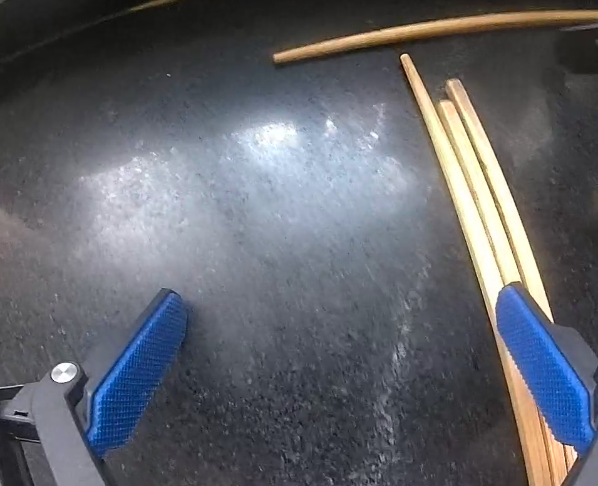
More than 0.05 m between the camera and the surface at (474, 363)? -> yes
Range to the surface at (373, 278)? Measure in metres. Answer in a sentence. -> The camera's distance to the surface at (373, 278) comes out to 0.122 m.
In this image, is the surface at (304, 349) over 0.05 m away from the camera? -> yes
